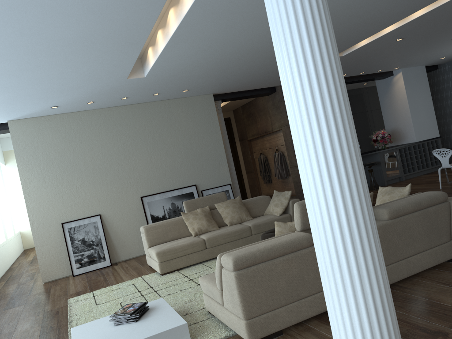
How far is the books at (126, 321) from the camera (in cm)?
366.5
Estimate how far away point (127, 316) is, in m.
3.660
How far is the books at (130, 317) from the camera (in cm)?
366.5
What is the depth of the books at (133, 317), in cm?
366.0
